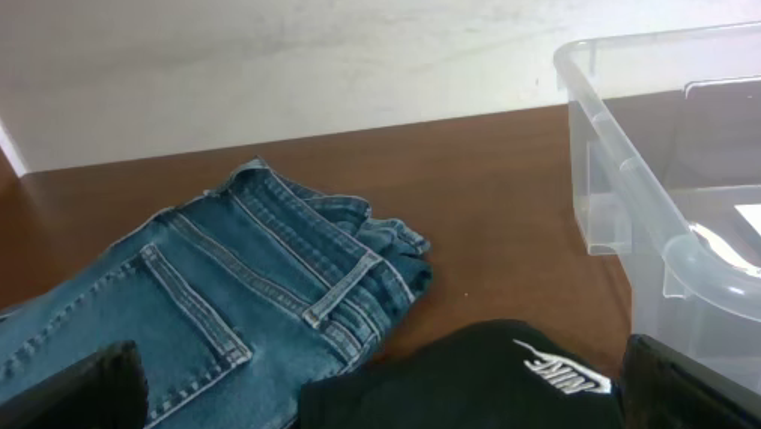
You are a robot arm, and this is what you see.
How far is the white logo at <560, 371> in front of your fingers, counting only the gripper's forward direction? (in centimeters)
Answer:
9.7 centimeters ahead.
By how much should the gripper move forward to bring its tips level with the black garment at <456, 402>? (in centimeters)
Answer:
9.2 centimeters from the fingertips.
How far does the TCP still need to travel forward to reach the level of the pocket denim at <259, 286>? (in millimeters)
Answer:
198 millimeters in the pointing direction.
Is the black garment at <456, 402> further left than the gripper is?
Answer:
no
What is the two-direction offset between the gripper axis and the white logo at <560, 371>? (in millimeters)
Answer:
To center the white logo at <560, 371> on the tool axis, the gripper moves 81 millimeters right and 104 millimeters down.
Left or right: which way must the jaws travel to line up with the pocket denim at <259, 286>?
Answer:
Looks like left.
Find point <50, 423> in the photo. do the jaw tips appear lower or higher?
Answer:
The jaw tips are higher in the photo.
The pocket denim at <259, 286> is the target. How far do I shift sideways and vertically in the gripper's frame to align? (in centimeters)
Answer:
In the gripper's own frame, pointing the fingers straight at the pocket denim at <259, 286> calls for a shift of 8.6 centimeters left and 13.2 centimeters down.
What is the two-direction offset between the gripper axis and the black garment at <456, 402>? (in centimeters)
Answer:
It's 3.3 centimeters right and 11.9 centimeters down in the gripper's frame.
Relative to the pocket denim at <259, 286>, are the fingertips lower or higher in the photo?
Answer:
The fingertips are lower in the photo.
